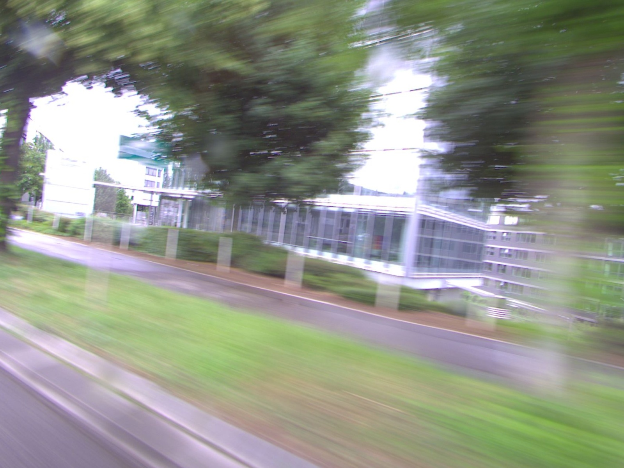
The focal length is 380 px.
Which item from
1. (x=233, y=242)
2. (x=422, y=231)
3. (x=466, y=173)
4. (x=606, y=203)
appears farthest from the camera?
(x=422, y=231)

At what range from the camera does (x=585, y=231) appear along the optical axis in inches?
101

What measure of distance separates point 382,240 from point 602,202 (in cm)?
2632

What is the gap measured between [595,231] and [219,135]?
30.0ft

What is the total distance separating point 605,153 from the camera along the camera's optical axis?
2.50m

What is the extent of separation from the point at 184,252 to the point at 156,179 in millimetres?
7570

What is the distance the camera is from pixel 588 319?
2.54m

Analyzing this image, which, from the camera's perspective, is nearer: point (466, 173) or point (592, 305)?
point (592, 305)

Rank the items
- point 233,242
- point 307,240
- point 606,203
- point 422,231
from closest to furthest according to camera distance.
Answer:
point 606,203
point 233,242
point 422,231
point 307,240

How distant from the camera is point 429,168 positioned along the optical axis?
9.56 metres

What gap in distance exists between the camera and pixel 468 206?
9.37 meters

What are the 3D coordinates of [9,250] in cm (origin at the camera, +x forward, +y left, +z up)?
(855, 642, -34)

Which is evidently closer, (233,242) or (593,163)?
(593,163)

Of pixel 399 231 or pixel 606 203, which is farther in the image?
pixel 399 231

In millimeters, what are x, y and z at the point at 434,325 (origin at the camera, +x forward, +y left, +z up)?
(7468, -2430, -1742)

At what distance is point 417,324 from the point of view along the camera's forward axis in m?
7.45

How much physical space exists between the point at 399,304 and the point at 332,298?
1.65m

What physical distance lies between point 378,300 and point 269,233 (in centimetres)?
2392

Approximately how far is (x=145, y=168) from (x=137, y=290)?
241cm

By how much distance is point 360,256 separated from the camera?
2636cm

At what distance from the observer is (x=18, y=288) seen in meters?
6.11

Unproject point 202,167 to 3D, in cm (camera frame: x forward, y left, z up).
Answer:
(1254, 348, 204)

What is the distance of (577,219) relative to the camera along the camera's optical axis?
2.56 metres
